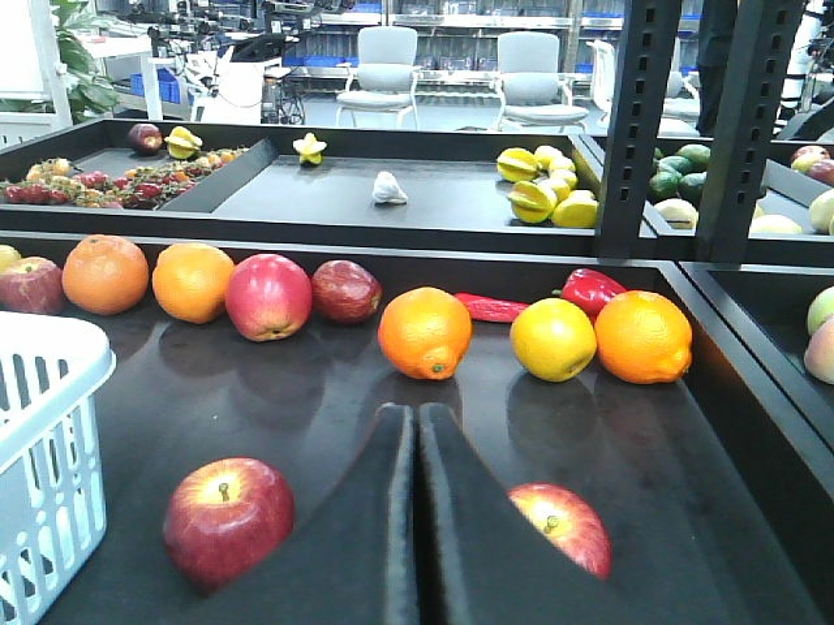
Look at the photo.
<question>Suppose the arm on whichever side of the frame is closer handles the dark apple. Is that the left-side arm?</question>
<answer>yes</answer>
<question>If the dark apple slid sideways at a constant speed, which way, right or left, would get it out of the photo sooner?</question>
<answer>left</answer>
